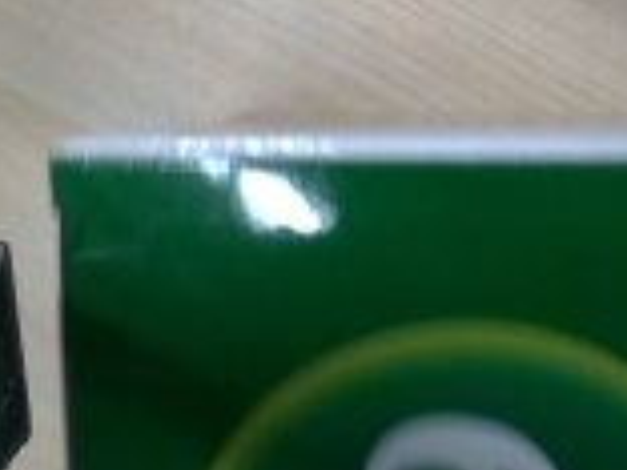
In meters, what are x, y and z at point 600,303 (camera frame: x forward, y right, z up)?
(0.076, 0.025, -0.006)

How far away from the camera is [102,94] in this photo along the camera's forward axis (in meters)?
0.156

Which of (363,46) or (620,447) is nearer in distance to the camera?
(620,447)

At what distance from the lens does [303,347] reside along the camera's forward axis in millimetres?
79

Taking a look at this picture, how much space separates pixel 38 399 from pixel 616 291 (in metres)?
0.122

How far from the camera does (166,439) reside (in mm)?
82

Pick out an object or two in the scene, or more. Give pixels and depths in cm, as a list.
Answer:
- green box [464,411]: 7.9 cm

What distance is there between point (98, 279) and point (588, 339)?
0.044 metres

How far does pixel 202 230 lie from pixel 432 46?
83 millimetres

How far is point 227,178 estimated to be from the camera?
77 mm

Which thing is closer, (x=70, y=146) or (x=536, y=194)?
(x=536, y=194)

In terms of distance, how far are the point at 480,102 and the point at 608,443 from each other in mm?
83

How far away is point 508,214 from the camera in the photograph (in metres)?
0.075

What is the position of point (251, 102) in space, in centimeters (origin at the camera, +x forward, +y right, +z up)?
(15.4, -1.1, 2.3)

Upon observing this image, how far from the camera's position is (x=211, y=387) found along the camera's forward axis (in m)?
0.081

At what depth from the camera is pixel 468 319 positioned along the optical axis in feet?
0.254

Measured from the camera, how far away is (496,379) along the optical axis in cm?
7.8
